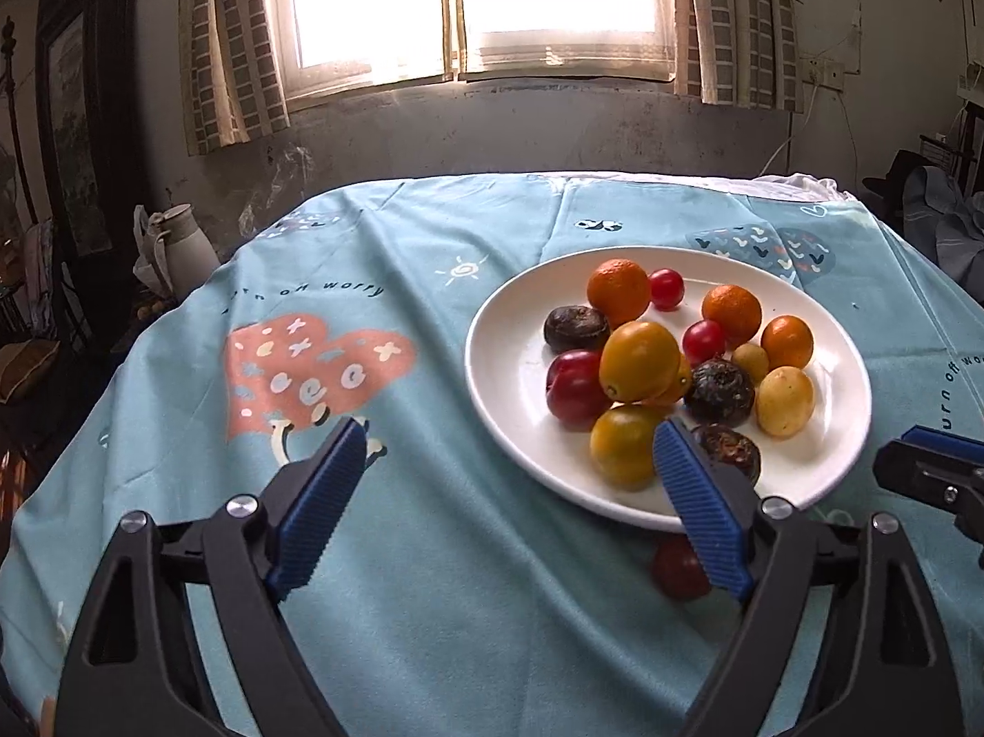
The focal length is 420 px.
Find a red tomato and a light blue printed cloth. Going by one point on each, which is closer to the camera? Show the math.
Red tomato: at (667, 284), depth ≈ 30.2 cm
Light blue printed cloth: at (467, 605), depth ≈ 14.6 cm
Compare the depths: 14.6 < 30.2
Closer: light blue printed cloth
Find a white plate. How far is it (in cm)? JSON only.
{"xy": [509, 359], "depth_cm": 26.4}
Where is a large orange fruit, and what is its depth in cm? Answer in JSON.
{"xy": [617, 291], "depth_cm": 28.2}
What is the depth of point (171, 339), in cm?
28.6
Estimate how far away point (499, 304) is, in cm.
28.9
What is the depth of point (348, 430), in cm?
10.4
